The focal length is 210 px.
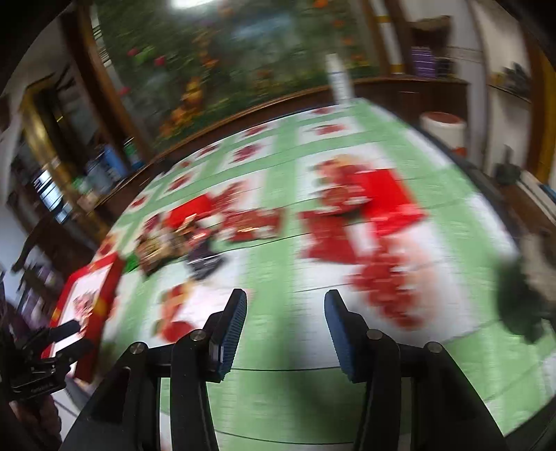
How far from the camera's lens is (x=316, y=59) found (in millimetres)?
973

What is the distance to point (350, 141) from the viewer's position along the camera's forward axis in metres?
0.351

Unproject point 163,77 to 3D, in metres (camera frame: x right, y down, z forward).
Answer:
(-0.809, -1.088, 0.957)

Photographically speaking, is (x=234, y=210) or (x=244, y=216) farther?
(x=234, y=210)

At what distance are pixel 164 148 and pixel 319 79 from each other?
1.207 m

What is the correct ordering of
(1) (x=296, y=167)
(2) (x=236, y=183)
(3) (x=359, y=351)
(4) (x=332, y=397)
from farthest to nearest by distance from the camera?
(2) (x=236, y=183)
(1) (x=296, y=167)
(4) (x=332, y=397)
(3) (x=359, y=351)

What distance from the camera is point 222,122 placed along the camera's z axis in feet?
3.874

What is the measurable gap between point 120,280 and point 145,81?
1499mm

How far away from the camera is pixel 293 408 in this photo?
0.114m

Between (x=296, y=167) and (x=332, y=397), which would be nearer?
(x=332, y=397)

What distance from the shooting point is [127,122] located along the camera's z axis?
3.612 feet

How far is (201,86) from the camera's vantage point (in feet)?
3.445

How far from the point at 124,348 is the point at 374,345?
0.294 m

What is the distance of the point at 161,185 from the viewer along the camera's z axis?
1.984ft

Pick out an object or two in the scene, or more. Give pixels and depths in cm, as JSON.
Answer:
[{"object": "white bucket", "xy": [443, 128], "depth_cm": 76.2}]

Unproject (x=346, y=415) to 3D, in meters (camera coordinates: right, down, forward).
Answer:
(0.041, 0.117, 0.100)

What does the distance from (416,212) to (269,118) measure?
1.251m

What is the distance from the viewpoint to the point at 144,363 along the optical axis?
0.055 metres
